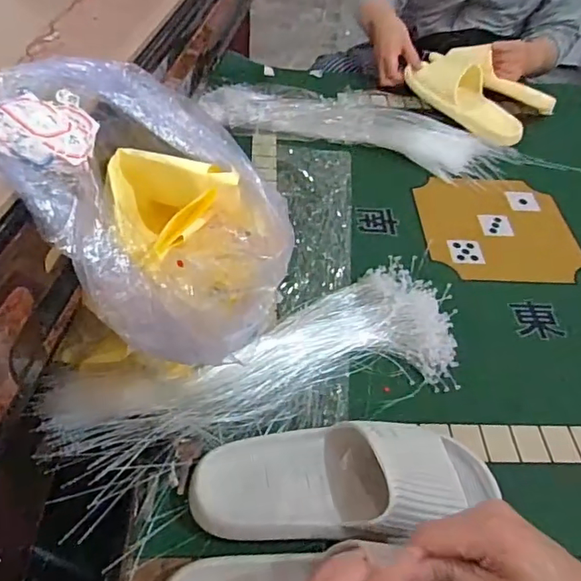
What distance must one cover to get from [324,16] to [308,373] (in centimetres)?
242.7

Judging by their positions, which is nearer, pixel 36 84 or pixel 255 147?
pixel 36 84

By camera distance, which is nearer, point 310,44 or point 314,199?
point 314,199

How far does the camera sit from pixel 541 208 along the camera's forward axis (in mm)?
759

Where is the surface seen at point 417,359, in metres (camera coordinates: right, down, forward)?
(0.135, 0.073, 0.554)

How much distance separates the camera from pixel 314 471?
0.46 m

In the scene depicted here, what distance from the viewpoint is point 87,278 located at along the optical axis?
33.1cm

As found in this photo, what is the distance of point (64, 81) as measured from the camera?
0.40m

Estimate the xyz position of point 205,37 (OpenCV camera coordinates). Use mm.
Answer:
(-105, -315, 648)

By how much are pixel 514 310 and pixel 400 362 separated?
17.8 centimetres

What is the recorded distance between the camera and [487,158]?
0.81 metres

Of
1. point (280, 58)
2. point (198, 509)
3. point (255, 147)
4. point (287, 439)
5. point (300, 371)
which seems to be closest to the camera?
point (198, 509)

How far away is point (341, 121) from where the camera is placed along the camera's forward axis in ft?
2.68

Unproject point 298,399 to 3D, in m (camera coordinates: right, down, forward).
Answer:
(0.008, 0.110, 0.523)

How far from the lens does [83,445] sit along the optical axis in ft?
1.50

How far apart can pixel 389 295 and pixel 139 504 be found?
336 millimetres

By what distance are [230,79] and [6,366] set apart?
2.414 feet

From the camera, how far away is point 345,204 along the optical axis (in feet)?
2.38

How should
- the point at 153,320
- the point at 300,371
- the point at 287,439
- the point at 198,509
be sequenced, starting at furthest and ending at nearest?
the point at 300,371
the point at 287,439
the point at 198,509
the point at 153,320

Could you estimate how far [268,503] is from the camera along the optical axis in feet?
1.42

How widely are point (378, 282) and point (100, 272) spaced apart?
0.35 metres

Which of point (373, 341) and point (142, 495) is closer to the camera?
point (142, 495)

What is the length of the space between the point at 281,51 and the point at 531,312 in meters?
2.19
